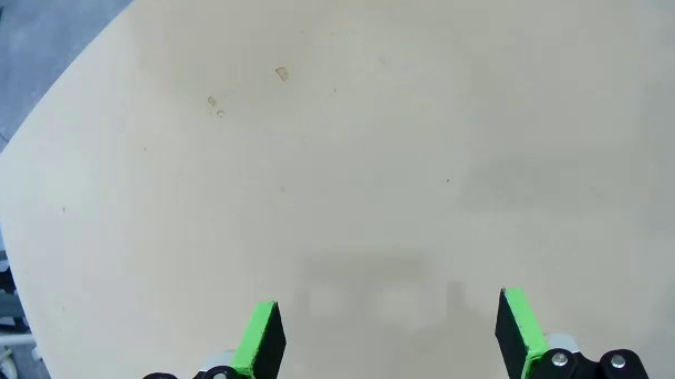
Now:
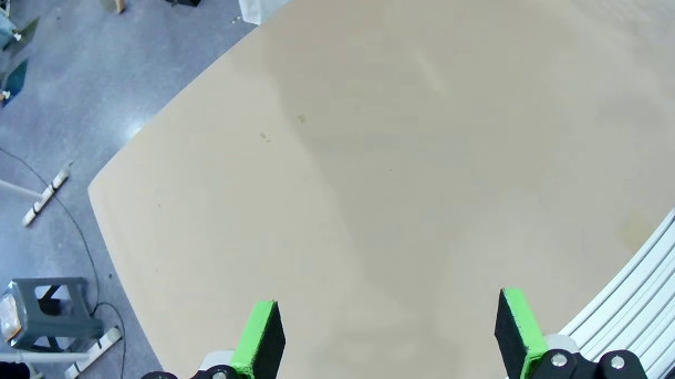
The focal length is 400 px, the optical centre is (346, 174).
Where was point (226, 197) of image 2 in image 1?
[151, 207]
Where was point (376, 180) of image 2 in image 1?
[419, 200]
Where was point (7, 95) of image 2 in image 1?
out of view
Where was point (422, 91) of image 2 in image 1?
[504, 37]
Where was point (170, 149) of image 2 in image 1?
[80, 121]
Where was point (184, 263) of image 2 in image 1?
[95, 306]
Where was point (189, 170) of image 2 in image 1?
[102, 157]
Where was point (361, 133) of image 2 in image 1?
[392, 106]
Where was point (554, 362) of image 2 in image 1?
on the gripper
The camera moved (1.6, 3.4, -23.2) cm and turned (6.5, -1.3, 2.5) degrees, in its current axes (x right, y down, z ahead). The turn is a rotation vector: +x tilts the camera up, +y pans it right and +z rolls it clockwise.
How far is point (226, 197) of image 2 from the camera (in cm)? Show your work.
Same point in image 1: (151, 207)
Lens distortion: too large to triangulate
Estimated depth ≈ 51.7 cm
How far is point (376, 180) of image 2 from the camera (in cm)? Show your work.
Same point in image 1: (419, 200)
Lens distortion: small
With the camera's turn undone = (419, 200) rotated by (-6.5, 1.3, -2.5) degrees = (432, 243)
Shift in y = 243 − 180 = 63 px
Pixels from centre = 243 − 174 = 69 px
Depth = (focal length × move down − pixels from centre × move ahead) / shift = (400 × 3.4 − 69 × (-23.2)) / 63 = (1360 − (-1600.8)) / 63 = 2960.8 / 63 = 47.0 cm
